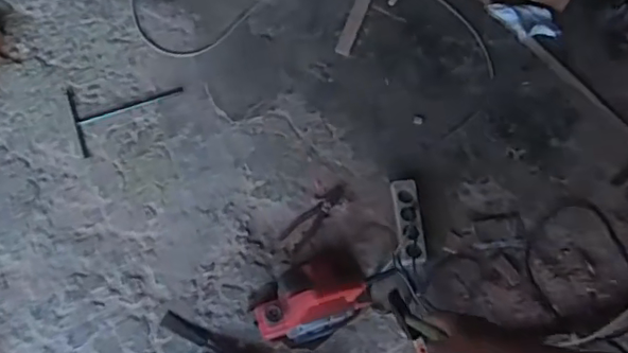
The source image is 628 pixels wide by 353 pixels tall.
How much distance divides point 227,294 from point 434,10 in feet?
3.04

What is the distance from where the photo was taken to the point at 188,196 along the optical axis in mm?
1471

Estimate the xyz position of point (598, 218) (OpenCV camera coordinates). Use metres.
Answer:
(0.686, 0.103, 1.505)

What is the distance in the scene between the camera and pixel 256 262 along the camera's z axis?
4.695ft

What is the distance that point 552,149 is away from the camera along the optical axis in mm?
1533

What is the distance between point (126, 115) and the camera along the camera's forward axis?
5.027ft

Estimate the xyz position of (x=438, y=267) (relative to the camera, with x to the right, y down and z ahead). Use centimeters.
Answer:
(29.1, 21.4, 143.1)

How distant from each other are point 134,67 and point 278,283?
0.70 m

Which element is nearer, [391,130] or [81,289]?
[81,289]

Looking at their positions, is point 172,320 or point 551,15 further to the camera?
point 551,15

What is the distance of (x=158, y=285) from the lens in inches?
55.14

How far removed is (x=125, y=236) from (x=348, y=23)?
2.630 ft

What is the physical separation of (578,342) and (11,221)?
1.35 m

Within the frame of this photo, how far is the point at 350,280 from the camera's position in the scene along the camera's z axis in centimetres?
139.8

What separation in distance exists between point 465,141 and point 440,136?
61 mm

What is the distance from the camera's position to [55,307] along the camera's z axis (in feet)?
4.48

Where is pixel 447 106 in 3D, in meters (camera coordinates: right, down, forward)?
(0.341, -0.180, 1.582)

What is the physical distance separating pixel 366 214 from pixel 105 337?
26.60 inches

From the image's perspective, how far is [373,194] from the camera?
4.926ft

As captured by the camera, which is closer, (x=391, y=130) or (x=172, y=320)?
(x=172, y=320)

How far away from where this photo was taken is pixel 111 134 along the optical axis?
1.51 metres
